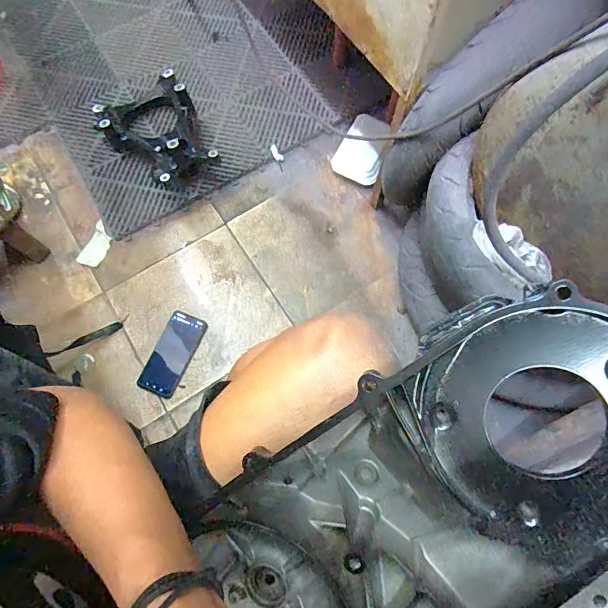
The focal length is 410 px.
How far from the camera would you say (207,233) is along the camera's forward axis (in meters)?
0.91

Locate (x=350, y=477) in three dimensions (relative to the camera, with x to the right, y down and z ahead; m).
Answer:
(0.036, 0.134, 0.314)

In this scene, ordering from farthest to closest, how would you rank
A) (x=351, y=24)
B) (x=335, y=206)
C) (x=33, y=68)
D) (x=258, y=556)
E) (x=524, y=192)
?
(x=33, y=68) > (x=335, y=206) > (x=351, y=24) > (x=524, y=192) > (x=258, y=556)

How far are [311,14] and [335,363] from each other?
3.388ft

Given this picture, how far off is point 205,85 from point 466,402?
1.04 meters

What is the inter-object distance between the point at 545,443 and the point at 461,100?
17.83 inches

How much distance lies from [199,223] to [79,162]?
0.32 metres

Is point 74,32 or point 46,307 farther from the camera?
point 74,32

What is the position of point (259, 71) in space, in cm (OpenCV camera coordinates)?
(-11.6, -60.3, 105.3)

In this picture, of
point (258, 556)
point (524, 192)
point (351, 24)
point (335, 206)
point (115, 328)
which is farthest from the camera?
point (335, 206)

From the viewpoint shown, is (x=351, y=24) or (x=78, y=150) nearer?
(x=351, y=24)

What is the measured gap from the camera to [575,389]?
240 mm

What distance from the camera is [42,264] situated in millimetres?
873

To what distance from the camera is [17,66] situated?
1084mm

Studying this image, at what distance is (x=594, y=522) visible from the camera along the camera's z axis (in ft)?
0.77

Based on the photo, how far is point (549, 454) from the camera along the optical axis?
9.58 inches

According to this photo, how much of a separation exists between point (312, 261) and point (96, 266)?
1.517ft

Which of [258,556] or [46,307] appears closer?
[258,556]

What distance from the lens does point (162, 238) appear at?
89.3cm

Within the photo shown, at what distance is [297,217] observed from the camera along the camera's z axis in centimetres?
92.1

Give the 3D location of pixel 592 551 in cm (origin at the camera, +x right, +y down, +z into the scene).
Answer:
(16.6, 14.2, 23.3)

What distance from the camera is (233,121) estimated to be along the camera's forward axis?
3.241 ft

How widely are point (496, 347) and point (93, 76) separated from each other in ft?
3.84
